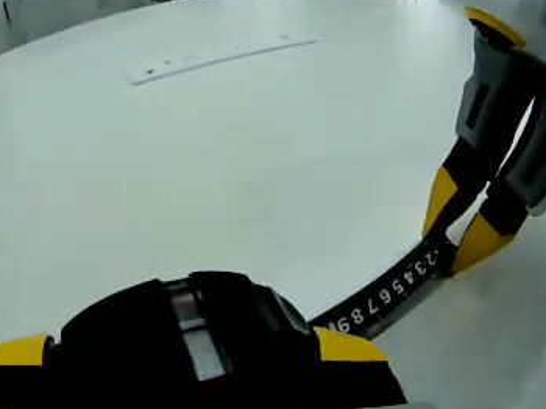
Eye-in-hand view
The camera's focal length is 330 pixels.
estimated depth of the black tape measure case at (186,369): 76 millimeters
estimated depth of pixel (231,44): 483 millimeters
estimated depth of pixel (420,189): 245 millimeters
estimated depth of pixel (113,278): 177 millimeters
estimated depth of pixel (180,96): 346 millimeters
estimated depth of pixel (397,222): 220 millimeters
